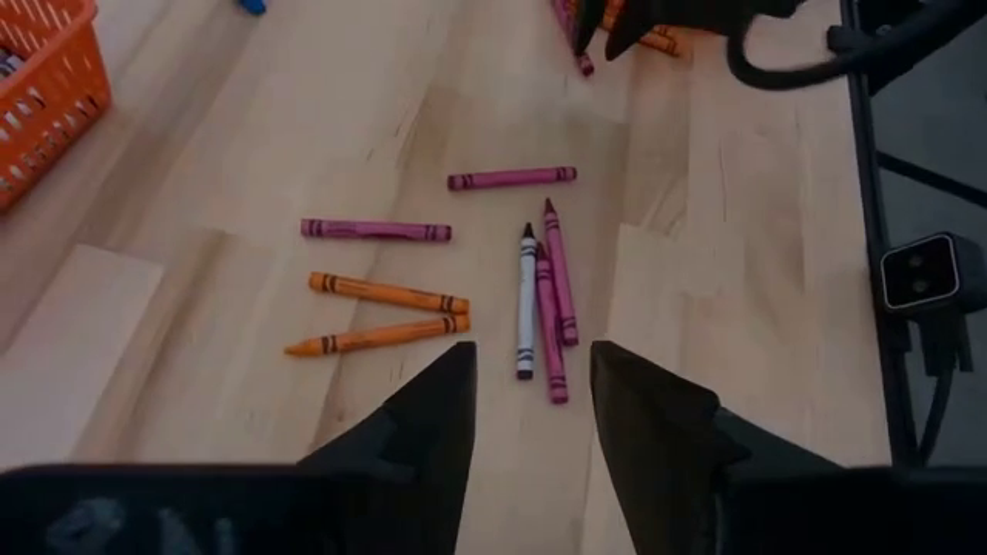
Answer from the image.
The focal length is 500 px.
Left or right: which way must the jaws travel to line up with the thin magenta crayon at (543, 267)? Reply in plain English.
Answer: right
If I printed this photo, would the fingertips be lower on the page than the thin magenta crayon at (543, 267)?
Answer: Yes.
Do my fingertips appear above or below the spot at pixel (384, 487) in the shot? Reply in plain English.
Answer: In the shot, the fingertips are above the spot at pixel (384, 487).
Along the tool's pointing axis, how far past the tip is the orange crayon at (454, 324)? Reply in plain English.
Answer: Estimated 14.3 cm.
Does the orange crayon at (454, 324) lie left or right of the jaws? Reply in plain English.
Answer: Pretty sure it's left.
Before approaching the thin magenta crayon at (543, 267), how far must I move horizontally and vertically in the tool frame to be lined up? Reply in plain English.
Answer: It's 1.6 cm right and 3.5 cm down in the gripper's frame.
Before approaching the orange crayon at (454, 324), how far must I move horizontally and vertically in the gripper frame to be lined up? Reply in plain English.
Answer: To line the gripper up with the orange crayon at (454, 324) in its own frame, it should move 3.3 cm left and 5.5 cm down.
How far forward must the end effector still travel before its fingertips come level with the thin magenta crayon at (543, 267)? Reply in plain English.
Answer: About 17.7 cm along the axis.
